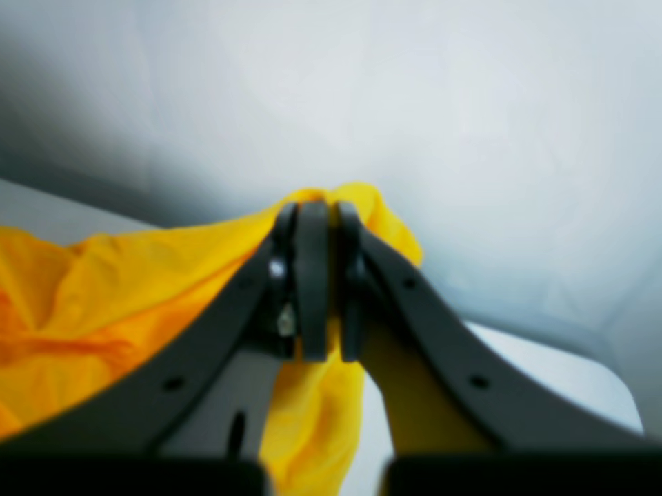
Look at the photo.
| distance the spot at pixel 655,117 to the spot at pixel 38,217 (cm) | 86.5 |
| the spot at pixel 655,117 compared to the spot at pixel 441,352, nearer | spot at pixel 441,352 |
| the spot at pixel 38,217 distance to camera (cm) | 59.3 |
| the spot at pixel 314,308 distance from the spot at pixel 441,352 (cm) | 3.7 |
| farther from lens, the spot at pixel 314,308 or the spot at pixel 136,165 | spot at pixel 136,165 |
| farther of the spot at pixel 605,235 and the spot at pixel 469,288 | spot at pixel 469,288 |
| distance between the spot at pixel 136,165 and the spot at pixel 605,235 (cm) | 73.2 |
